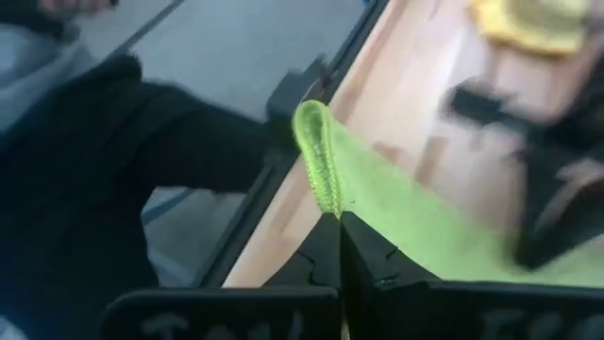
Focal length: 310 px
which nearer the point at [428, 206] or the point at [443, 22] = point at [428, 206]
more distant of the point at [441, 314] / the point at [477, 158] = point at [477, 158]
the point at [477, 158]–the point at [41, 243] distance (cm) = 46.3
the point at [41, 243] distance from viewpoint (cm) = 34.6
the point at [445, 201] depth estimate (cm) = 23.8
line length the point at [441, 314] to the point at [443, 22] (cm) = 39.5
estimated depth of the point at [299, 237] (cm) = 22.8
